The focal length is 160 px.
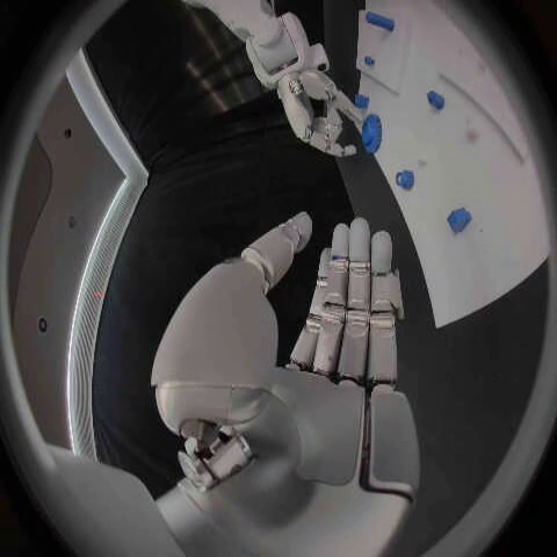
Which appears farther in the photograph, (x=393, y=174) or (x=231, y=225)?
(x=231, y=225)

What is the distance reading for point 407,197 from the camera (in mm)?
176

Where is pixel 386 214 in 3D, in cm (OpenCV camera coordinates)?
(20.2, -10.0, 25.3)

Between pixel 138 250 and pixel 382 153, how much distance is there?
51.28 inches

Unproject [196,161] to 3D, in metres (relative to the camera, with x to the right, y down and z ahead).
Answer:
(-0.720, -0.809, 1.106)

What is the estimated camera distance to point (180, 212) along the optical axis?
89.4 cm

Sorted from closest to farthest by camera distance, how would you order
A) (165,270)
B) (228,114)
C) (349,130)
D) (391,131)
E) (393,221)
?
(391,131), (393,221), (349,130), (165,270), (228,114)

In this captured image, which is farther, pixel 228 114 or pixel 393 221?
pixel 228 114

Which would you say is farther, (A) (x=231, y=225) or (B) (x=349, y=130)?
(A) (x=231, y=225)

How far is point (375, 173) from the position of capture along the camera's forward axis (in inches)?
10.45

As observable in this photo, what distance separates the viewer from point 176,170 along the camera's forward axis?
1.114 m

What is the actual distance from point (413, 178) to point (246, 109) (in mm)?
1383

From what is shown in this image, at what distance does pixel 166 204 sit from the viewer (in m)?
0.951

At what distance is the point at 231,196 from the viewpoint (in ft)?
2.895

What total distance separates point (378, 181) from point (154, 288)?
39.73 inches

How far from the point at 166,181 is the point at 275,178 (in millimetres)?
999

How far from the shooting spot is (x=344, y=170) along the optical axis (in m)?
0.455

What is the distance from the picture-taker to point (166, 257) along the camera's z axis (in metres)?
0.773

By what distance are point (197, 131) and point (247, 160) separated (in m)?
0.617

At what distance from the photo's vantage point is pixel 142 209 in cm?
98.2

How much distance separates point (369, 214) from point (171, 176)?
4.988 feet

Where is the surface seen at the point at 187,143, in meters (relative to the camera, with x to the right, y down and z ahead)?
(-0.870, -1.018, 1.117)

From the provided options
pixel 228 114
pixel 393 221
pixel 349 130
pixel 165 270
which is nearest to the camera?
pixel 393 221
